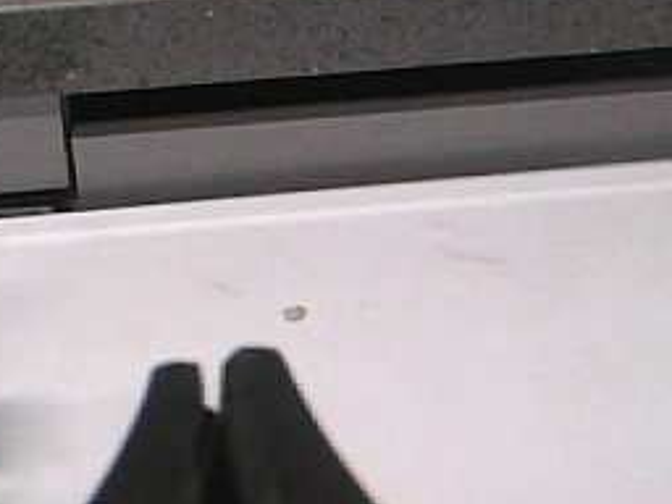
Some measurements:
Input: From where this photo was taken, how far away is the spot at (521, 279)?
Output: 0.507 meters
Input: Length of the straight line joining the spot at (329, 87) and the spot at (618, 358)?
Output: 0.175 meters
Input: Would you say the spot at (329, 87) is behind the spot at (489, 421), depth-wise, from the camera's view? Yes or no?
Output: Yes
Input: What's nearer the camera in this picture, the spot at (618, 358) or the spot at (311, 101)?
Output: The spot at (618, 358)
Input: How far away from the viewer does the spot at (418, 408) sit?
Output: 0.440 meters
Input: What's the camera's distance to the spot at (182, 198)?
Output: 0.566 meters
